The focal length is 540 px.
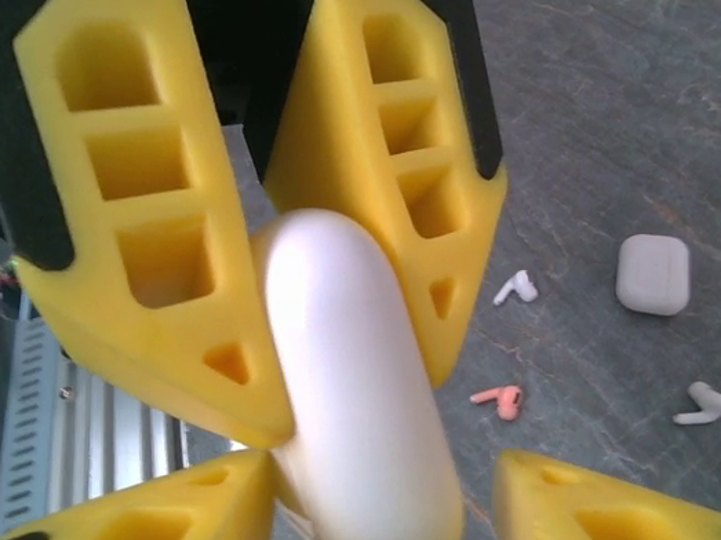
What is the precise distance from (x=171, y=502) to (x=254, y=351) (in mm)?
24

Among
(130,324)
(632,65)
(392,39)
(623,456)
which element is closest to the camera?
(130,324)

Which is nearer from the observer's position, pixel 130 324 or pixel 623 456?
pixel 130 324

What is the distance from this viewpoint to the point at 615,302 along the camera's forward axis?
0.370m

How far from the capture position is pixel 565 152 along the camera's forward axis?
45.0 centimetres

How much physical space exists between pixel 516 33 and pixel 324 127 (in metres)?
0.537

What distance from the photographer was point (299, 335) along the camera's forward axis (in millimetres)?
69

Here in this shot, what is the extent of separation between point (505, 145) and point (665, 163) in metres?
0.130

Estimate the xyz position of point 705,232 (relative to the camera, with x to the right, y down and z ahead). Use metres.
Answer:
(0.254, -0.028, 0.383)

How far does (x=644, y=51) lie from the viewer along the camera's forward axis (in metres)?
0.494

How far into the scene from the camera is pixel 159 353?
65 mm

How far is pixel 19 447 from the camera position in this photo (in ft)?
1.358

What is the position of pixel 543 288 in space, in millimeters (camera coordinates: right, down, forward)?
(134, 14, 387)

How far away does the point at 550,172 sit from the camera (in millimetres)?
441

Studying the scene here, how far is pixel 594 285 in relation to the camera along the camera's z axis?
380mm

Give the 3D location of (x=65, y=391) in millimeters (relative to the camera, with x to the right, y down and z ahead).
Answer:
(-229, 95, 426)

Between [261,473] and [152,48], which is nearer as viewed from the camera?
[152,48]

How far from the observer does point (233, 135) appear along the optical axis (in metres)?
0.548

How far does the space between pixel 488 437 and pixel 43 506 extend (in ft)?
1.028

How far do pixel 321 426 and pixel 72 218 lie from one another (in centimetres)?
3.9

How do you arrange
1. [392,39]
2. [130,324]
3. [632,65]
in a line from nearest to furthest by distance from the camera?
[130,324], [392,39], [632,65]

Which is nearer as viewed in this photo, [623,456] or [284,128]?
[284,128]

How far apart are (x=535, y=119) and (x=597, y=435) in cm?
28.2
